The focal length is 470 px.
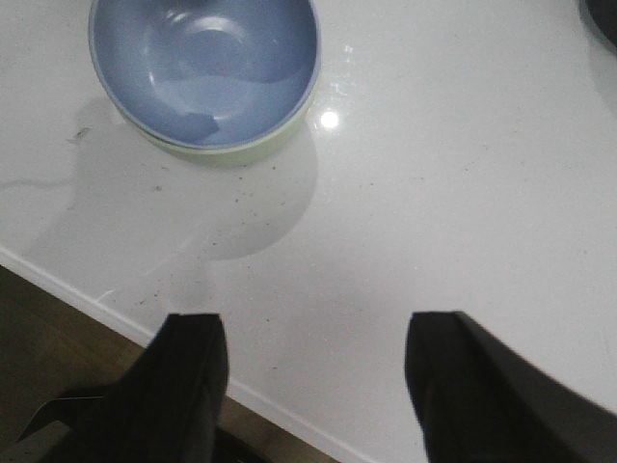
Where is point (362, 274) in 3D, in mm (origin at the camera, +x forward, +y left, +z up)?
(306, -37, -35)

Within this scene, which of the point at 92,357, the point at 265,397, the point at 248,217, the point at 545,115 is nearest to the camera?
the point at 265,397

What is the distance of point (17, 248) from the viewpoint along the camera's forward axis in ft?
1.028

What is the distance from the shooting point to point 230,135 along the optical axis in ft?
1.073

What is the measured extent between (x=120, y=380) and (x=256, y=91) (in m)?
0.278

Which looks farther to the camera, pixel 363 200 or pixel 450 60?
pixel 450 60

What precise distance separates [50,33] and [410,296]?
0.340 metres

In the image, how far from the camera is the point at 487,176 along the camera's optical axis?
0.331 metres

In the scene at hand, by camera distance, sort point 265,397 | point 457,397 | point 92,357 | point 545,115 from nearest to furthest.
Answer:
point 457,397, point 265,397, point 545,115, point 92,357

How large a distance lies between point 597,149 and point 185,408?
35.3cm

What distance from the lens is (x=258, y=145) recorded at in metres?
0.283

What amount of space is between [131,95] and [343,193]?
15.1cm

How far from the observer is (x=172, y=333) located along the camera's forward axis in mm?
101

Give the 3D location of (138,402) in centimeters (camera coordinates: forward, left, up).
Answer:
(8.2, 2.9, -3.1)

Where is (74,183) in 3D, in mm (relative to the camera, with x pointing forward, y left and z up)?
(330, 159, 25)

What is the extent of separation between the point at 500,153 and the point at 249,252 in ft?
0.622

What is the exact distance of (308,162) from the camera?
336mm

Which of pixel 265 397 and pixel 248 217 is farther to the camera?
pixel 248 217

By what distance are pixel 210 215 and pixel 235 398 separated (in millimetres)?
118

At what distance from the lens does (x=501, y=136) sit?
0.343 metres

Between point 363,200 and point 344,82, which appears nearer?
point 363,200

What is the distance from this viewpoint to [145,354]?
9.5cm

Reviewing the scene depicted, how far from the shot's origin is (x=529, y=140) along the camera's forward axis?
342 millimetres
